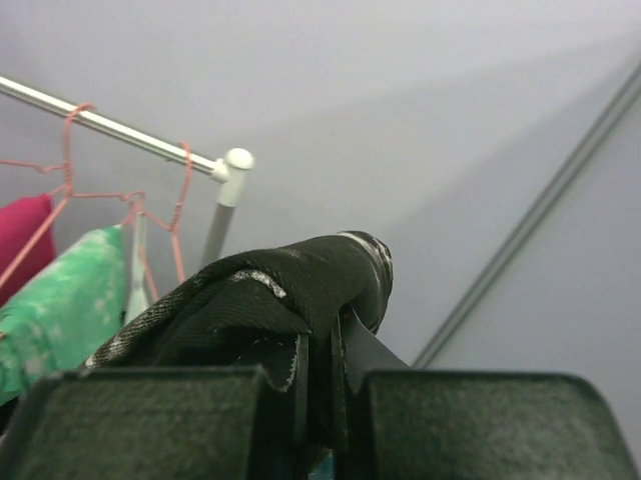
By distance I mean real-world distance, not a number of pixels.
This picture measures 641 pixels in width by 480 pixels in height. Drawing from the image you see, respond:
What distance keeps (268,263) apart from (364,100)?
2.000 feet

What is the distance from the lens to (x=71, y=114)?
15.29 inches

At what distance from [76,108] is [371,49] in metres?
0.431

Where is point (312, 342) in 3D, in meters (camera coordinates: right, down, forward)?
(-0.003, 0.023, 0.093)

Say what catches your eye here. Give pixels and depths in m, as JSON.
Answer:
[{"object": "cloth", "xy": [270, 290], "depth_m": 0.101}]

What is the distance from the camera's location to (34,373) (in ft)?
1.507

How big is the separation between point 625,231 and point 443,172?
30.4 centimetres

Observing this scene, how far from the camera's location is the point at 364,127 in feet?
2.234

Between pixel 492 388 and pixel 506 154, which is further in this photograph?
pixel 506 154

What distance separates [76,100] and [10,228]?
0.870ft

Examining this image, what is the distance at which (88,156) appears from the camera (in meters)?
0.711

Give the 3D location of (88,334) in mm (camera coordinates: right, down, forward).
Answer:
(-309, 119, 510)

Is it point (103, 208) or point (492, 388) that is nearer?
point (492, 388)

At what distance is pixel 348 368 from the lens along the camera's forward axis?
0.074 metres

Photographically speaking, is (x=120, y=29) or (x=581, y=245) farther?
(x=581, y=245)

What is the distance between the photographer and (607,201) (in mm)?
650

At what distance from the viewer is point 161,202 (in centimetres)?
75.9

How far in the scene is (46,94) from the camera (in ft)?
1.284
